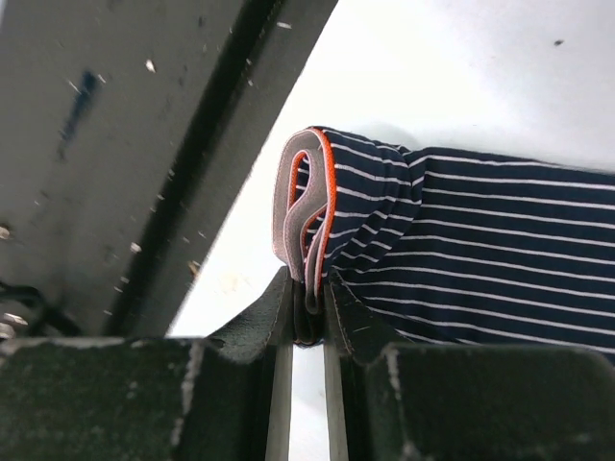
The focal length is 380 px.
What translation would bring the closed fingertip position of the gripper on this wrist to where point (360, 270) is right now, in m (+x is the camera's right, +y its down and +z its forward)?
(0.021, -0.002, 0.005)

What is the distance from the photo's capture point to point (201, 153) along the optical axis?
19.5 cm

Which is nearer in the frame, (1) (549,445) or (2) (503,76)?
(1) (549,445)

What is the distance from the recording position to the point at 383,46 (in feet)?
0.500

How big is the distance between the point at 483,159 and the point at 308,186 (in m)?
0.069

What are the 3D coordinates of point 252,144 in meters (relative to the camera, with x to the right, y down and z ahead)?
(-0.030, -0.044, 0.189)

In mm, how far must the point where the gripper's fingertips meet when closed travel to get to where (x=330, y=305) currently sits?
47

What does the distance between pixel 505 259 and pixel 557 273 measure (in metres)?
0.019

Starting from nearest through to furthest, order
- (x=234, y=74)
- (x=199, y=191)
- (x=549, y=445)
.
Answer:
(x=549, y=445), (x=234, y=74), (x=199, y=191)

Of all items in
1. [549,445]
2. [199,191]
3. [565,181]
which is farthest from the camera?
[199,191]

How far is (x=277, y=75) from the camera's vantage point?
0.178 meters

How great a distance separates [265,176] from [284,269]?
5.5cm

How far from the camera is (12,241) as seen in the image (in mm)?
212

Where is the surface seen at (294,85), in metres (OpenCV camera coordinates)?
(-0.008, -0.069, 0.176)

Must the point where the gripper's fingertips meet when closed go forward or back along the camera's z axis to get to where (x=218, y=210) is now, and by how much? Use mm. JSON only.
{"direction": "forward", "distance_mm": 51}

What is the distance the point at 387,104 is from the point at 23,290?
0.763 feet

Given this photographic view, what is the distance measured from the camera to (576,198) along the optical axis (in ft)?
0.452

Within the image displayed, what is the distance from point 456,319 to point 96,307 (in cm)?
19.0

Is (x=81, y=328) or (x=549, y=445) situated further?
(x=81, y=328)

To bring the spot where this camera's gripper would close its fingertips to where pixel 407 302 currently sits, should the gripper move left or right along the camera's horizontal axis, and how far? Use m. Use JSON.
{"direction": "right", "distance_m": 0.040}

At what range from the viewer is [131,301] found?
21.8cm

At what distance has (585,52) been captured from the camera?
135mm

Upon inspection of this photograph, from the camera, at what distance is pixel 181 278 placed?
214 millimetres

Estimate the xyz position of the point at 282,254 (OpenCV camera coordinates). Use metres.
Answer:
(-0.011, 0.008, 0.140)

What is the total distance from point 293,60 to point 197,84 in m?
0.046

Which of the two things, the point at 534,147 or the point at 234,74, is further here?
the point at 234,74

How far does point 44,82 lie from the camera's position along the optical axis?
0.190 metres
